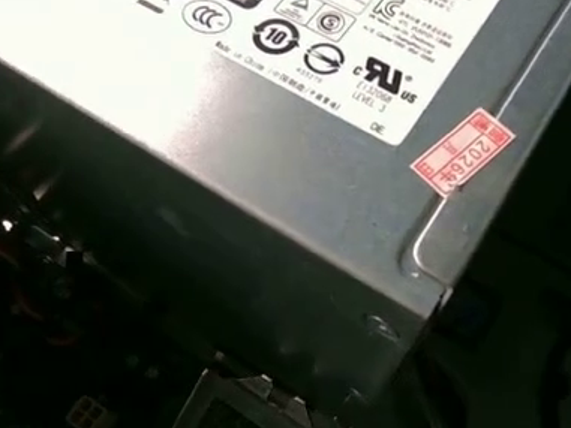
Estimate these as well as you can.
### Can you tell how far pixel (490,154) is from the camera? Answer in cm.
Pixel (490,154) sits about 8.1cm away.

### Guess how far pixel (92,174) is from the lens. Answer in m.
Somewhere near 0.120m.

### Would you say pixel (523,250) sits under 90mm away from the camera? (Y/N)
N.

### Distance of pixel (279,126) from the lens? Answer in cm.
Pixel (279,126) sits about 8.5cm away.

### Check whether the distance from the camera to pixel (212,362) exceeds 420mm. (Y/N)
N.

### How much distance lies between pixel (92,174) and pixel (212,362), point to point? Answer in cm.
Straight line: 11.2cm.

